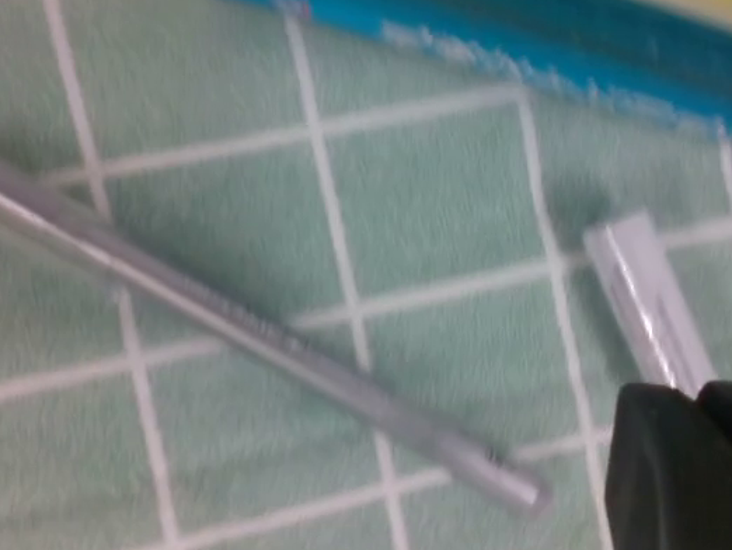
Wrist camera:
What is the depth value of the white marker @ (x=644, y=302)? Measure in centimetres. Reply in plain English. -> By my estimate, the white marker @ (x=644, y=302) is 21.2 cm from the camera.
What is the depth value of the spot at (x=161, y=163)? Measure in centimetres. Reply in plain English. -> By my estimate, the spot at (x=161, y=163) is 20.1 cm from the camera.
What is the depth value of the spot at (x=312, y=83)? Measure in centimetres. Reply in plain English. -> By my estimate, the spot at (x=312, y=83) is 20.8 cm from the camera.
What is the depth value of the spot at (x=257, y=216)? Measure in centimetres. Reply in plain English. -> By my estimate, the spot at (x=257, y=216) is 20.4 cm from the camera.
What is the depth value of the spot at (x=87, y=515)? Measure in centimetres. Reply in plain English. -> By my estimate, the spot at (x=87, y=515) is 19.4 cm from the camera.
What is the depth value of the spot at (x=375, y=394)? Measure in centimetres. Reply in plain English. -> By my estimate, the spot at (x=375, y=394) is 20.3 cm from the camera.
